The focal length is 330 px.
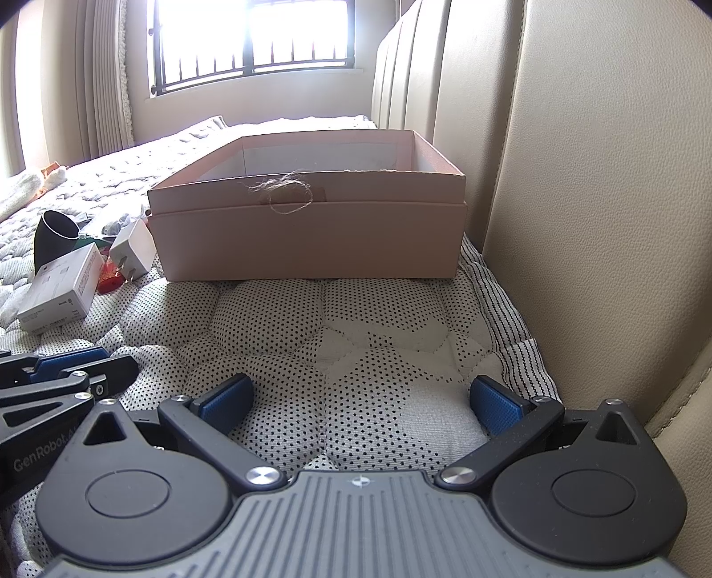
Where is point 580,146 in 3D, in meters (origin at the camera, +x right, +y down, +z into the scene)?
(0.103, -0.072, 0.119)

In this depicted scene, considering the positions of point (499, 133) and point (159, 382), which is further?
point (499, 133)

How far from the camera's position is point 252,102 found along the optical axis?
5.899 feet

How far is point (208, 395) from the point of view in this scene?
0.100 metres

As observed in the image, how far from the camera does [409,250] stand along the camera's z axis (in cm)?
19.8

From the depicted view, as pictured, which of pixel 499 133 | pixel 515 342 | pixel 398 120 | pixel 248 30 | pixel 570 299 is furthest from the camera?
pixel 248 30

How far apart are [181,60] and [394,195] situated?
8.019ft

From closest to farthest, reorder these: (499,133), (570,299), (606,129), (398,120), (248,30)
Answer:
(606,129) < (570,299) < (499,133) < (398,120) < (248,30)

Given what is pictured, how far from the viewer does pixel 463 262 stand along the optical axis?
9.00 inches

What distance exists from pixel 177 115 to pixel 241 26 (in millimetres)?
754

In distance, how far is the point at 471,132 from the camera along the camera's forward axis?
24.9 cm

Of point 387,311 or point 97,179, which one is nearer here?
point 387,311

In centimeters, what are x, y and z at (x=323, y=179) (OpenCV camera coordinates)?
(-2.1, -6.4, 17.1)

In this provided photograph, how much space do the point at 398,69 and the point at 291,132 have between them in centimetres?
40.2

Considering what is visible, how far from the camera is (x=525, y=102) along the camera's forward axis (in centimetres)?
16.2

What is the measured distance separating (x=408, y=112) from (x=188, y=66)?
2.103 m

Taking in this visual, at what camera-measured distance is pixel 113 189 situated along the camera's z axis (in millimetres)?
478

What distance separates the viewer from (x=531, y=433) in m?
0.068

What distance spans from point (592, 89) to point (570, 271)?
0.298 feet

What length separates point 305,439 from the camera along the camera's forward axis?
0.121 metres

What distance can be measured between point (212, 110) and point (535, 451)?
238.5 centimetres

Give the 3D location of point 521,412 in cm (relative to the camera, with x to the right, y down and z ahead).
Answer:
(4.9, 3.5, 8.9)
